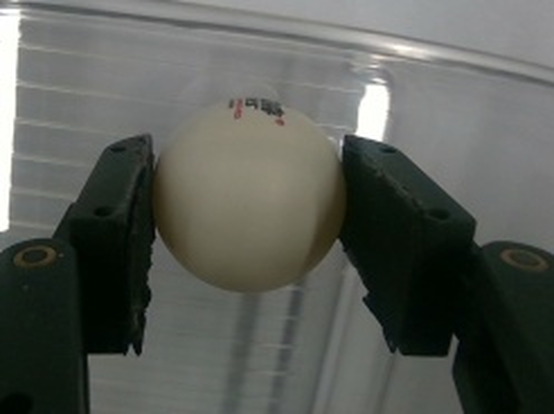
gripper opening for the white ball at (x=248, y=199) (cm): 3.2
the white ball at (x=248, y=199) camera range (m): 0.074
